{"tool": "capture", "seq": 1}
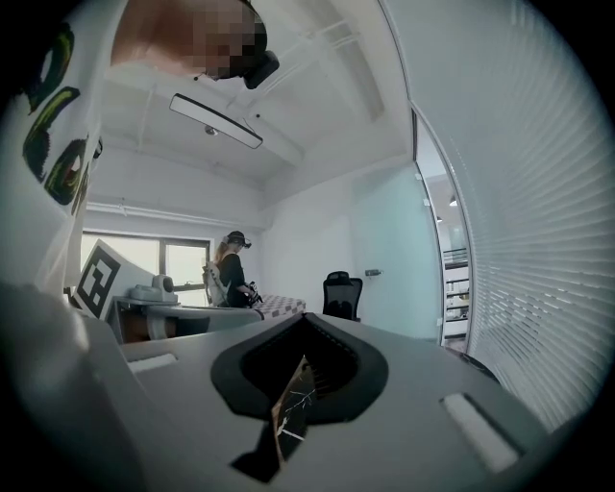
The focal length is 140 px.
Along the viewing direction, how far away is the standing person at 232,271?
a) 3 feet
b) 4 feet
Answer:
b
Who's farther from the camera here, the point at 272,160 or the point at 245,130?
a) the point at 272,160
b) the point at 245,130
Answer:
a
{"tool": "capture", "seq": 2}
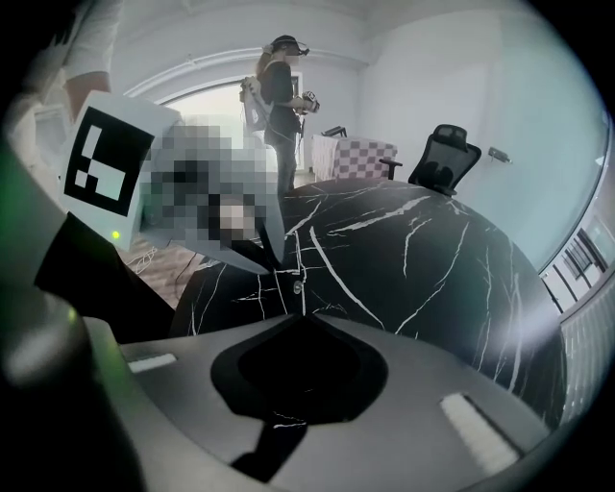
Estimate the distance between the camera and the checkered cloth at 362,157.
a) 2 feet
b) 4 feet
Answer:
b
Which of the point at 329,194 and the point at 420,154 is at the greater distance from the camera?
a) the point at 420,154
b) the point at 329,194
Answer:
a
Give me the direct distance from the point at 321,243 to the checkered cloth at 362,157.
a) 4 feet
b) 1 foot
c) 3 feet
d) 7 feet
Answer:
a
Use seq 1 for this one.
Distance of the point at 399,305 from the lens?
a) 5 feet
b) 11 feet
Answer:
a
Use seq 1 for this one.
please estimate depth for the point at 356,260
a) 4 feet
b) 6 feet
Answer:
b
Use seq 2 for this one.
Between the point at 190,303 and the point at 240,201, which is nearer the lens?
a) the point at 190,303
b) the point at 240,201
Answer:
b
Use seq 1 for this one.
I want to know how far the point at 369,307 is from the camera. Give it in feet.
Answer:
6 feet
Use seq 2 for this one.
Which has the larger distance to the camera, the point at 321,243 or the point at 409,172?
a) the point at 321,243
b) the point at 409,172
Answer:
b
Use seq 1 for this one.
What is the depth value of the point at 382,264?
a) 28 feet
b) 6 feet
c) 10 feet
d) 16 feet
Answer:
b
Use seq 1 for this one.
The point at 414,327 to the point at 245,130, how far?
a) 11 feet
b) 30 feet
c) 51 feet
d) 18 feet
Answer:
a
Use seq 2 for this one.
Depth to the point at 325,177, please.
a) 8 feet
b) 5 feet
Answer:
b
